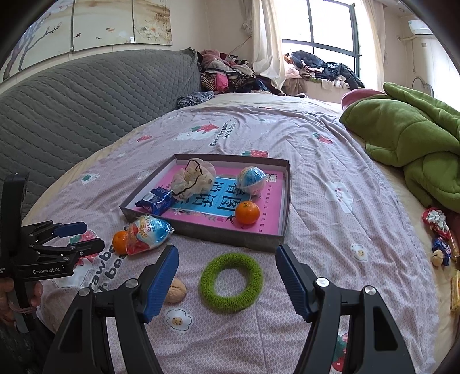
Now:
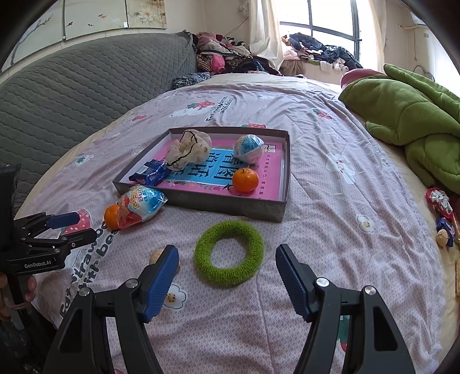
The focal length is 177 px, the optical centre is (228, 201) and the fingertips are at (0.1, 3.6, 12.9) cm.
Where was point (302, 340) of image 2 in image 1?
[296, 359]
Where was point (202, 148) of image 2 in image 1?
[207, 180]
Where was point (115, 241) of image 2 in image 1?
[123, 266]
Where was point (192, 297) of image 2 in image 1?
[197, 321]
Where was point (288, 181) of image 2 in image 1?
[288, 213]
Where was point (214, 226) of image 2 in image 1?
[218, 257]
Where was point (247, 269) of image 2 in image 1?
[247, 298]
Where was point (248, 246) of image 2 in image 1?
[248, 277]
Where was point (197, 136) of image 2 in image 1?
[202, 166]
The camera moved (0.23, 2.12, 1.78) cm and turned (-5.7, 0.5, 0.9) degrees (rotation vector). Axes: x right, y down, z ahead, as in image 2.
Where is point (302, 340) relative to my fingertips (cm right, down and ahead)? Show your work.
In image 1: (296, 359)
Lens distortion: too large to triangulate
Depth by eye ≈ 11.8 cm
Right of the camera ≈ 7.0 cm
Down from the camera ≈ 13.2 cm
From the fingertips = (right, down, depth) - fingertips = (7.0, 13.2, 11.8) - (0.1, 3.6, 12.9) = (6.9, 9.6, -1.1) cm
Is that point where the fingertips would close? no
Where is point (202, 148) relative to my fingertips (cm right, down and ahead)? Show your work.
In image 1: (207, 180)
Lens distortion: too large to triangulate
Depth by eye ≈ 28.8 cm
Right of the camera ≈ -4.3 cm
Down from the camera ≈ -8.9 cm
From the fingertips = (right, down, depth) - fingertips = (-4.3, -8.9, 28.8) - (0.1, 3.6, 12.9) = (-4.4, -12.5, 15.9) cm
Is that point where the fingertips would close? no
